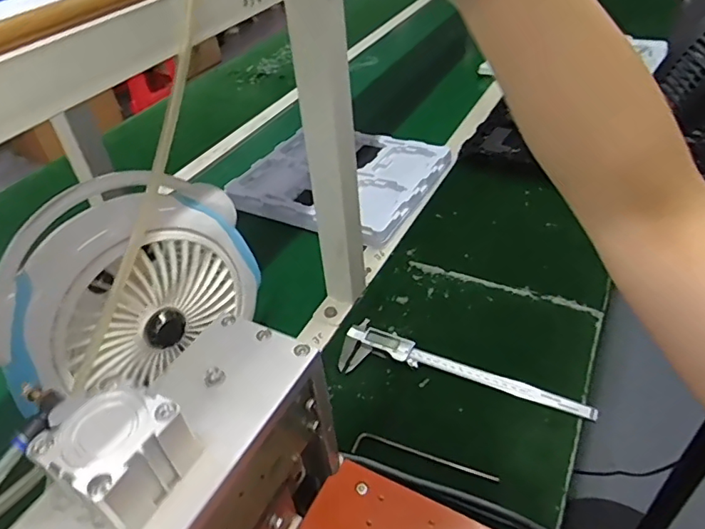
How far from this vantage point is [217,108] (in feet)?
4.258

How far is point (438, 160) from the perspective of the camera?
905 millimetres

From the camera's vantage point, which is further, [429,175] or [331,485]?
[429,175]

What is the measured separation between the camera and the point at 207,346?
0.337m

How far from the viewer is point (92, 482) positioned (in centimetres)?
23.0

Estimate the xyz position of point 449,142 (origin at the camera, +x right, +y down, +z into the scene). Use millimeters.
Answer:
(176, -221, 944)

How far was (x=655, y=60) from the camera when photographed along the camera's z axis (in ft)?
3.920

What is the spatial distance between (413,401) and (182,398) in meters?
0.324

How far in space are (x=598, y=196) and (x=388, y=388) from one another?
35.1cm

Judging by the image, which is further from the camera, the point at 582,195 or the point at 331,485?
the point at 331,485

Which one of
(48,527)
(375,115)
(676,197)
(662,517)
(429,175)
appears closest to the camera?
(48,527)

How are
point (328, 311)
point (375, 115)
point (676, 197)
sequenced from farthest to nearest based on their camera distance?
1. point (375, 115)
2. point (328, 311)
3. point (676, 197)

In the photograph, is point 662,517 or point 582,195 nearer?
point 582,195

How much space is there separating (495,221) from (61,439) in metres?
0.682

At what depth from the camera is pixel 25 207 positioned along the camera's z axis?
40.73 inches

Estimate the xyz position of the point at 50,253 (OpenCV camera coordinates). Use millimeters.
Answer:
(-292, -11, 506)

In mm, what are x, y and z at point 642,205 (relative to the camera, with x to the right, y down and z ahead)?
(165, -34, 296)

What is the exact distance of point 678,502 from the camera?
1062 mm

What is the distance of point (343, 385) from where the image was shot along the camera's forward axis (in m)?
0.598

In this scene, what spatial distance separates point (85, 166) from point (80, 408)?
0.636 metres

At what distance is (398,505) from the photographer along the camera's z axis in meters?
0.385

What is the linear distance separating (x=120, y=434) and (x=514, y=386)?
0.434 m

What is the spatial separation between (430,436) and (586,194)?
325 millimetres
